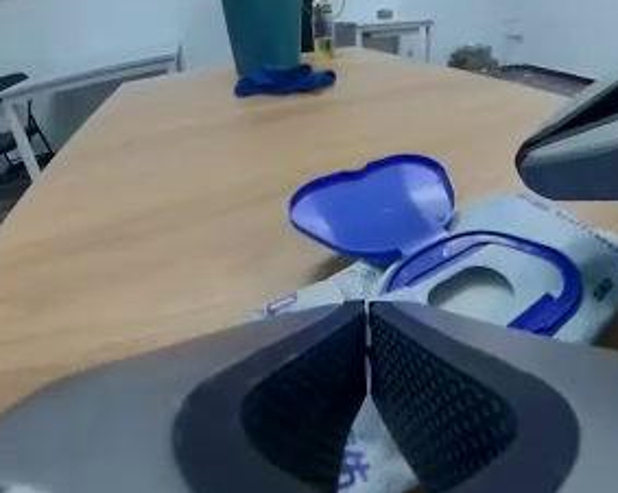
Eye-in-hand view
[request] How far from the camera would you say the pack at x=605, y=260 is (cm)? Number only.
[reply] 14.1
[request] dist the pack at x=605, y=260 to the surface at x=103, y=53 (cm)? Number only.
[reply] 289.8
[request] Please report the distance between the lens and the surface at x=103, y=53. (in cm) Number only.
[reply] 202.1
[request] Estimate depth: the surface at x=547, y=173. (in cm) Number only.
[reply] 12.0
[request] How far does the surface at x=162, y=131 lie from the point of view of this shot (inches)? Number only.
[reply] 18.5
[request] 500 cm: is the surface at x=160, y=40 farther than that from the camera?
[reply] no
